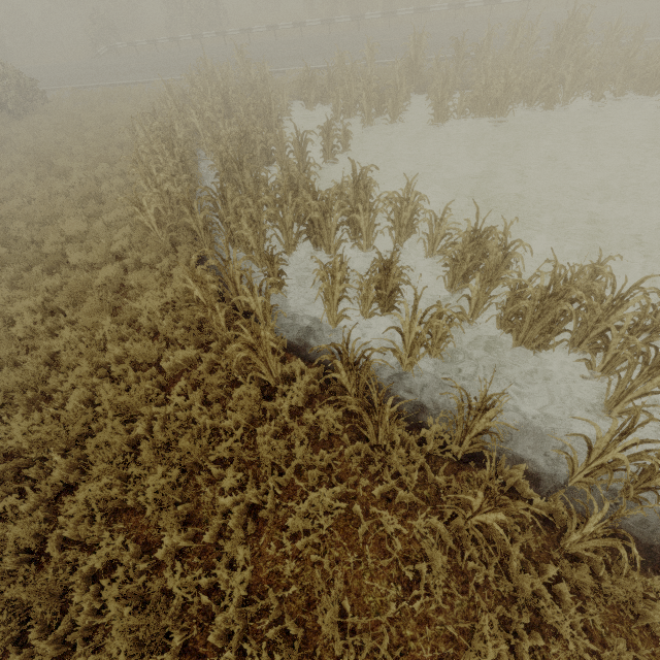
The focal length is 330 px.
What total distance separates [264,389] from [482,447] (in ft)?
11.7

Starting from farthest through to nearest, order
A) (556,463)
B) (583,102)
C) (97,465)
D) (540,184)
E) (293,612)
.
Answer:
(583,102) > (540,184) > (97,465) > (556,463) > (293,612)

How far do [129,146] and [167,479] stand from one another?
13.8 metres

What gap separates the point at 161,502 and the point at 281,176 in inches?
320

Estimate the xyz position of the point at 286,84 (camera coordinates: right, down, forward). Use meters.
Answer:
(-2.15, -12.04, 16.16)

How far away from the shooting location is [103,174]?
1184 cm

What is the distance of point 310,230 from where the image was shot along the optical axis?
26.1 feet

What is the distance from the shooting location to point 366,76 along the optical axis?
12938mm

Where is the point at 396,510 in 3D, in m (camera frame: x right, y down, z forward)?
(0.89, 2.43, 4.44)

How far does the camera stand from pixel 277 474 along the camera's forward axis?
4.91 meters

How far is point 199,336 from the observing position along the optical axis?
21.7 feet

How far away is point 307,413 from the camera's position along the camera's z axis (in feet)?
17.4

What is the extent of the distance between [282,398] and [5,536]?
4087 millimetres

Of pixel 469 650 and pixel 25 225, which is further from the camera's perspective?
pixel 25 225

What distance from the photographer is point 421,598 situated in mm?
3648

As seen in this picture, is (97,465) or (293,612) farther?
(97,465)

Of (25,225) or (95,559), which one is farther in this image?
(25,225)

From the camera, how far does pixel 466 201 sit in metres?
9.76

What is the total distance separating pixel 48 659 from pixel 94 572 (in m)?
0.84

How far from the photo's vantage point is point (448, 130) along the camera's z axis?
509 inches

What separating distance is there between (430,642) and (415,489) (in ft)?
5.10

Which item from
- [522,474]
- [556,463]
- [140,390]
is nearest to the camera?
[522,474]

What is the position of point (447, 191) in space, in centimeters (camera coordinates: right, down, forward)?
(363, -430, 1023)
